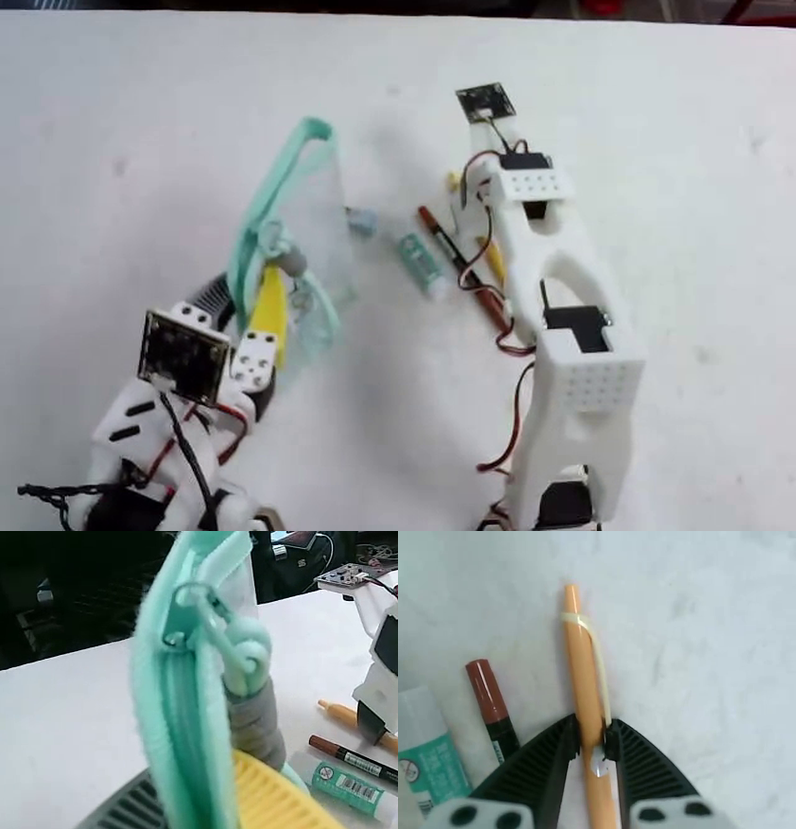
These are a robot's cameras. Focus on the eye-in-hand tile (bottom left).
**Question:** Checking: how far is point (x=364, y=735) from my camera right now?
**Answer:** It's roughly 0.329 metres from the lens.

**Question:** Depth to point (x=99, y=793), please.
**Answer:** It's 0.333 metres away.

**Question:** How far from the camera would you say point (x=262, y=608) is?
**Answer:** Close to 0.525 metres.

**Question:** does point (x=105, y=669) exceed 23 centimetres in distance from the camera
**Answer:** yes

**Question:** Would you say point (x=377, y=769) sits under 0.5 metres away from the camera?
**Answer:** yes

